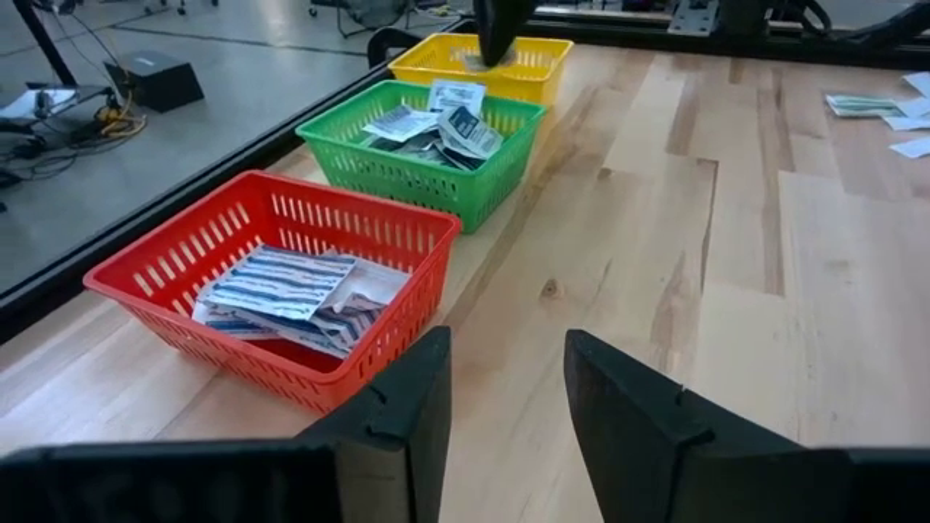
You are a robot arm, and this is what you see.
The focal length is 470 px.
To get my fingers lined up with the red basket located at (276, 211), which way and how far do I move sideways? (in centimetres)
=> 13.3 centimetres to the left
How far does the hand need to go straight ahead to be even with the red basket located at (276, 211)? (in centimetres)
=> about 19.5 centimetres
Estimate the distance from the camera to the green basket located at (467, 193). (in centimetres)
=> about 30.6 centimetres
